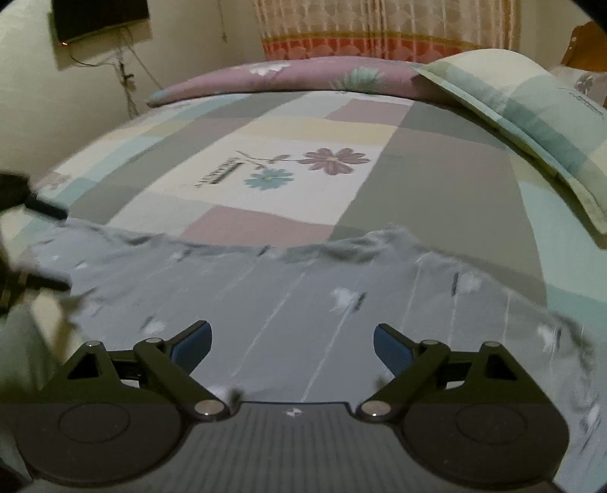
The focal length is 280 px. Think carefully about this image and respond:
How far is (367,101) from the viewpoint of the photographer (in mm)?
683

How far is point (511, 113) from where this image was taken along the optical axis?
395 mm

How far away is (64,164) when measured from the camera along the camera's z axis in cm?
81.5

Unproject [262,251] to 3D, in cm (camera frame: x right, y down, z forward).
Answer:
(-3.1, -0.9, 27.7)

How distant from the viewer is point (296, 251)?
266 millimetres

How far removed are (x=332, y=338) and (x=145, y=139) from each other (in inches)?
31.79

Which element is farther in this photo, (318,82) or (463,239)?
(318,82)

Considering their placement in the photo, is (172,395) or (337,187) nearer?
(172,395)

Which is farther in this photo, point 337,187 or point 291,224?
point 337,187

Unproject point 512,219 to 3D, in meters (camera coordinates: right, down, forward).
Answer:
(0.279, -0.053, 0.279)

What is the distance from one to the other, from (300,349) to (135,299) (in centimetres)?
17.7

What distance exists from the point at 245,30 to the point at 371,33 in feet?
4.074

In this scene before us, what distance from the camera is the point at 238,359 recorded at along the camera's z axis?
0.200 m

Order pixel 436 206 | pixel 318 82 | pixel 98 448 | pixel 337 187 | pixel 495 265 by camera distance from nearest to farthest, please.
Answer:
pixel 98 448, pixel 495 265, pixel 436 206, pixel 337 187, pixel 318 82

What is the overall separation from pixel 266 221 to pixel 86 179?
599mm

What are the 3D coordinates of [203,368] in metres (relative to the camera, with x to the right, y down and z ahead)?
(-0.069, 0.082, 0.197)

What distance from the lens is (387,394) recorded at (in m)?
0.063

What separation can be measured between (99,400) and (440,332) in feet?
0.701

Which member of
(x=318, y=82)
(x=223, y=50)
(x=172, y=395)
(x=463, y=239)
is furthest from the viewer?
(x=223, y=50)

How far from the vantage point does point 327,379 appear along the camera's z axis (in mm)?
182

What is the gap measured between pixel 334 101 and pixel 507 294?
69.8 cm

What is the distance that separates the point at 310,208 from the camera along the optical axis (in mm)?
337

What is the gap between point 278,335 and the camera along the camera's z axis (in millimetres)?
212
